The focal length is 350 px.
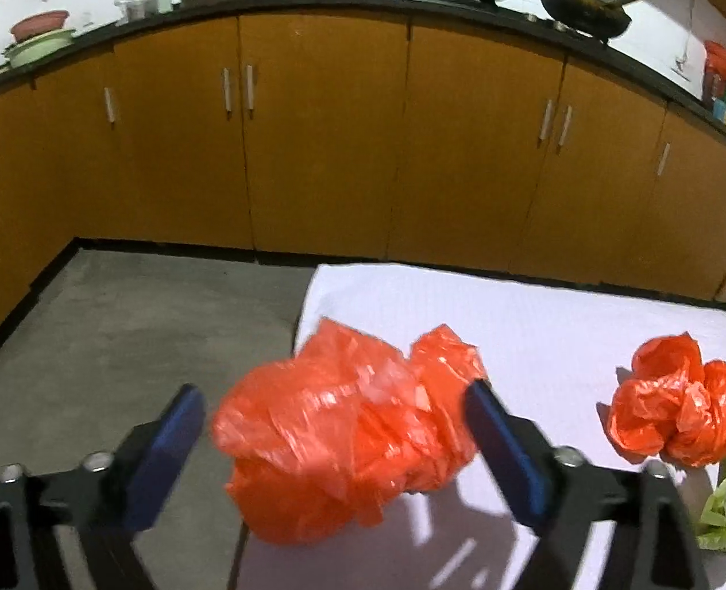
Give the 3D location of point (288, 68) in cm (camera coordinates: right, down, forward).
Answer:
(-16.0, -51.5, 67.2)

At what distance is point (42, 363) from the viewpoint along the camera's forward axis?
70.6cm

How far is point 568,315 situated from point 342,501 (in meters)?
0.230

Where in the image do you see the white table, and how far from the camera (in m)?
(536, 330), 0.234 m

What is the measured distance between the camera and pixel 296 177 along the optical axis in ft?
2.829

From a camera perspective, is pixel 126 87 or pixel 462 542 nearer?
pixel 462 542

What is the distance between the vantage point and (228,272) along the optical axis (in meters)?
1.067

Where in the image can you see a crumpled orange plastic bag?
(348,432)

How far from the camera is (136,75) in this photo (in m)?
0.649

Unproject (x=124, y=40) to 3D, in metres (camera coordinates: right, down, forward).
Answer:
(-0.599, -0.662, 0.575)

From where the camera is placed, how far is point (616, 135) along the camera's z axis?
696mm

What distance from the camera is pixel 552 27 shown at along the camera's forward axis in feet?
2.177

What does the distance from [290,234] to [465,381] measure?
908 millimetres

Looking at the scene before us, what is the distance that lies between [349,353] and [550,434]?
139 mm

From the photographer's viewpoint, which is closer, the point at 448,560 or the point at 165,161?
the point at 448,560

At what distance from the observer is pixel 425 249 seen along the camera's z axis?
99.1 centimetres

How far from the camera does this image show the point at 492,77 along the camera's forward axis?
660mm

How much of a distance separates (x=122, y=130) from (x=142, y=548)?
104.3 cm

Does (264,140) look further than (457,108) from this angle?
Yes
